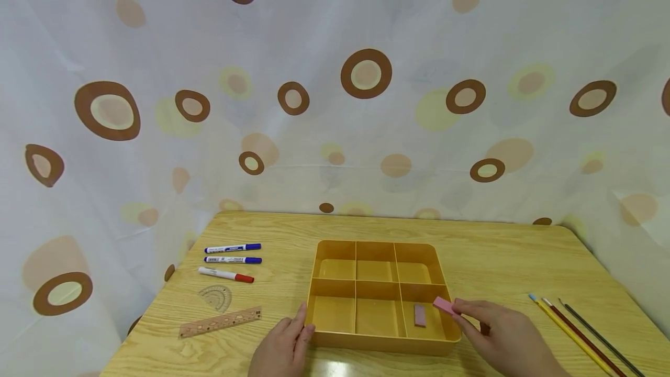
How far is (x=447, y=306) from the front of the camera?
1.420ft

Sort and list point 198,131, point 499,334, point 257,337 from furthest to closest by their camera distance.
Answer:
point 198,131
point 257,337
point 499,334

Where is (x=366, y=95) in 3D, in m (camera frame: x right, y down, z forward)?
(0.078, -0.218, 0.539)

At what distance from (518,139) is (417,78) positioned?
275 mm

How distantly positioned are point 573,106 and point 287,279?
28.01 inches

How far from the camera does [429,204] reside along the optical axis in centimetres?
71.2

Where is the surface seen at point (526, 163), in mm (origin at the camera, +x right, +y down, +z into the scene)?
(454, -67, 596)

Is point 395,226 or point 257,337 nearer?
point 257,337

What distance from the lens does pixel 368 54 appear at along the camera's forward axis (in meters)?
0.489

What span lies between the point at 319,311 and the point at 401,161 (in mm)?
419

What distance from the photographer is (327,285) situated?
567mm

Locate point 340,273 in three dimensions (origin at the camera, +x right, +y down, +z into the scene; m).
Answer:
(0.027, 0.219, 0.609)

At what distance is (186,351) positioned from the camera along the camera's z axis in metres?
0.483

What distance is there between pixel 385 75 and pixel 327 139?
196 millimetres

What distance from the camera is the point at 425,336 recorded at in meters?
0.477

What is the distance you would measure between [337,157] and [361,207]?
0.196 m

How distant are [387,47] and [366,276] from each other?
52.2cm

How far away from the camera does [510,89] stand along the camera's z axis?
19.76 inches

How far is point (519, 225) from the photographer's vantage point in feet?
2.294

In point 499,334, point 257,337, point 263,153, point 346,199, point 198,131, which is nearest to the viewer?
point 499,334

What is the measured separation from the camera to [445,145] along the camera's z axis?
598 millimetres

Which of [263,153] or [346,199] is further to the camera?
[346,199]
